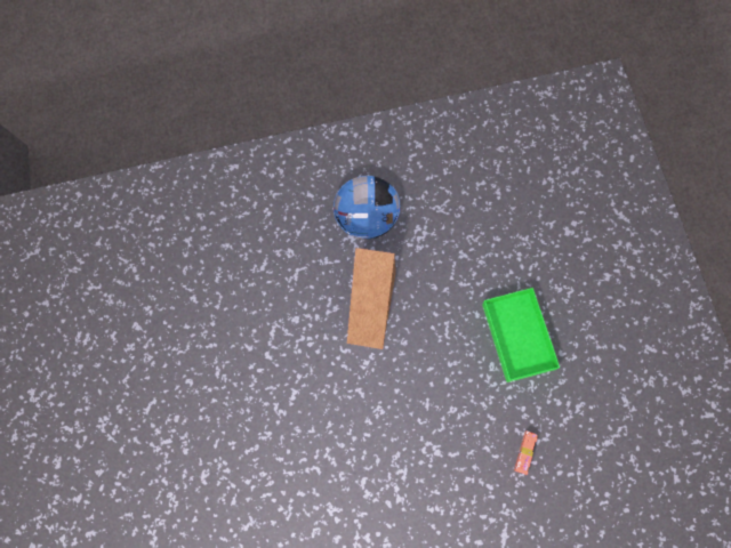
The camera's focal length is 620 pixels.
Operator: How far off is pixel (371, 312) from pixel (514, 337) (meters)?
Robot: About 0.267 metres.
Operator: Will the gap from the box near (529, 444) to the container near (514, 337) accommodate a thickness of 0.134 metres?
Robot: Nope.
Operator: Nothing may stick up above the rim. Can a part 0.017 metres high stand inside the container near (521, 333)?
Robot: Yep.
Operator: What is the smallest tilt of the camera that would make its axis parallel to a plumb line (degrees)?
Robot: About 16 deg.
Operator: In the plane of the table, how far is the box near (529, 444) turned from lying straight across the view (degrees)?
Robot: About 70 deg.
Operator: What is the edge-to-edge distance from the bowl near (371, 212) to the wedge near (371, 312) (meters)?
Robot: About 0.047 metres.
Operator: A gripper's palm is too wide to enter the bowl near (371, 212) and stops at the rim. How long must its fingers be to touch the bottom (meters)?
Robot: About 0.036 metres.
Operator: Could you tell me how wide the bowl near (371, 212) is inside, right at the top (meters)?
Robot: About 0.126 metres.
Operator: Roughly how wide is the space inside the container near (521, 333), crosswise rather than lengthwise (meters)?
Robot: About 0.088 metres.
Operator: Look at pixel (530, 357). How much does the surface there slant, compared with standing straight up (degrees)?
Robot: About 90 deg.
